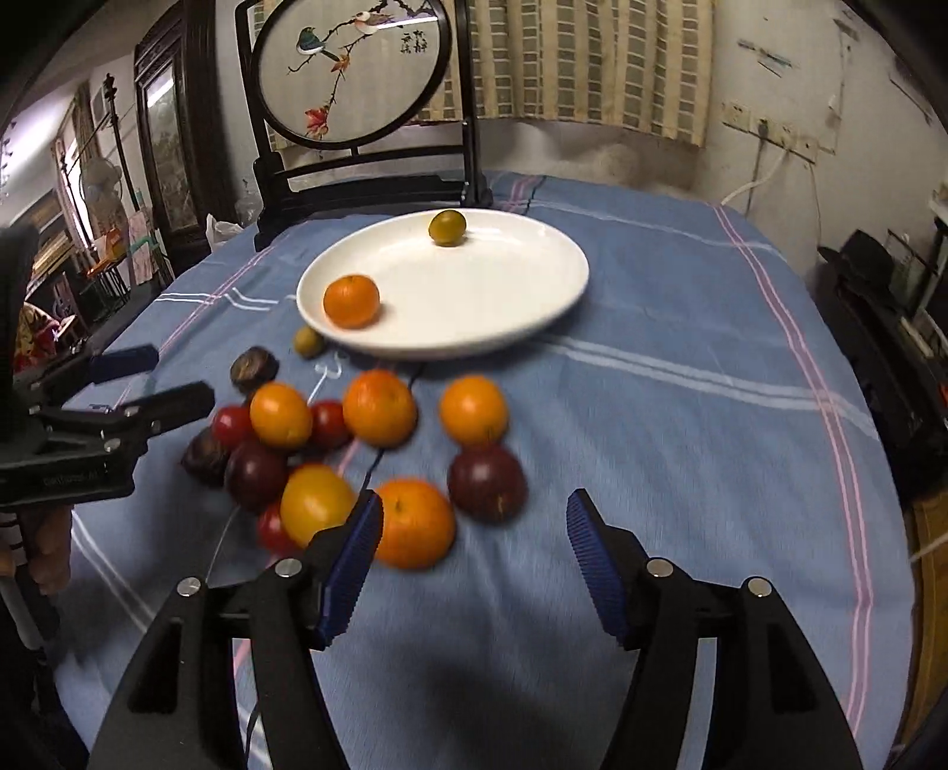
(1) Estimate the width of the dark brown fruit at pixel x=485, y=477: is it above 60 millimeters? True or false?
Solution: false
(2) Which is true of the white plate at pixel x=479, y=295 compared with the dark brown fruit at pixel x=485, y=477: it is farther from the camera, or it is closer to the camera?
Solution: farther
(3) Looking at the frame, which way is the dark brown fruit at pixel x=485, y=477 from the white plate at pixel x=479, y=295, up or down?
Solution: down
